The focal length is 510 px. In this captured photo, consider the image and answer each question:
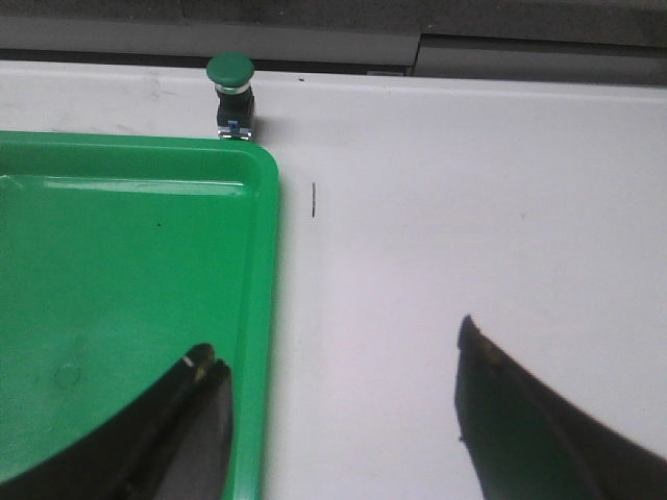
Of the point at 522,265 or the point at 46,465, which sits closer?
the point at 46,465

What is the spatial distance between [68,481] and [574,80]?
1.993ft

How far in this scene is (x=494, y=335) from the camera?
379 mm

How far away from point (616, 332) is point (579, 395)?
0.06m

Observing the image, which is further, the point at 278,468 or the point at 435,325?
the point at 435,325

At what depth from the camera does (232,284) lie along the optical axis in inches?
15.19

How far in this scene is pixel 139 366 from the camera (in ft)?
1.14

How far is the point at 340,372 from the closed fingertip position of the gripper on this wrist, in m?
0.25

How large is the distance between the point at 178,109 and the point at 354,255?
22.8 centimetres

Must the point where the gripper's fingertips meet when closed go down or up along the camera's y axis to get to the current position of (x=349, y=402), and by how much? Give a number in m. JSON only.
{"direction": "down", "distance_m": 0.078}

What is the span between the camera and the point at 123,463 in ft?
0.23

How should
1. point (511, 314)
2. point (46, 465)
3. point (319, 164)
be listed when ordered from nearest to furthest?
point (46, 465) → point (511, 314) → point (319, 164)

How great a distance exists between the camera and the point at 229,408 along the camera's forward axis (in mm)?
114

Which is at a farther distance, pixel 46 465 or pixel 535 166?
pixel 535 166

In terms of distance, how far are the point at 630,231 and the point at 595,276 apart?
0.209 feet

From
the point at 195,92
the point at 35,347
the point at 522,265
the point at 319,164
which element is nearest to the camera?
the point at 35,347

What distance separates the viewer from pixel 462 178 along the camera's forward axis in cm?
46.6

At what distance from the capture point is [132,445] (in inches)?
2.89

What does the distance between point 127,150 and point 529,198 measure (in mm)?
345

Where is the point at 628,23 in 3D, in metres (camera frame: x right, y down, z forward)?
(0.280, -0.201, 0.484)

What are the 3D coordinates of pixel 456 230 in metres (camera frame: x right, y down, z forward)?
(0.107, -0.006, 0.433)

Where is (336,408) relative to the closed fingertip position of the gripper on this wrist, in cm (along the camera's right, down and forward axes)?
(0.1, 8.1, 22.4)

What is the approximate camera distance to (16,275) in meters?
0.38

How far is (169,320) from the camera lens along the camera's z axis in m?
0.37

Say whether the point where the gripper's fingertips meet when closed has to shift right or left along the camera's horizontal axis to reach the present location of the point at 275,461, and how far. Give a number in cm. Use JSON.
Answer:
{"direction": "left", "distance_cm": 3.7}

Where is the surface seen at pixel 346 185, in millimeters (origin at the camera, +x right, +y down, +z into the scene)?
(14, -46, 452)

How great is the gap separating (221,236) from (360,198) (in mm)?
123
